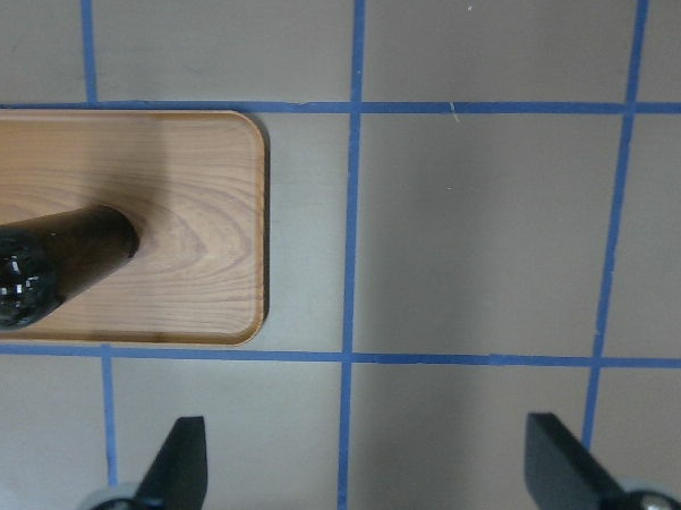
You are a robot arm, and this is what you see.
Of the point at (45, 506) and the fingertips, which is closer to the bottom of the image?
the point at (45, 506)
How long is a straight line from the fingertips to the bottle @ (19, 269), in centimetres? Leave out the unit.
26.6
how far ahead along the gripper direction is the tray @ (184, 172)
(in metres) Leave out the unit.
0.330
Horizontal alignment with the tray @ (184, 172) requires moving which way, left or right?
left
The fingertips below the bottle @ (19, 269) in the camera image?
yes
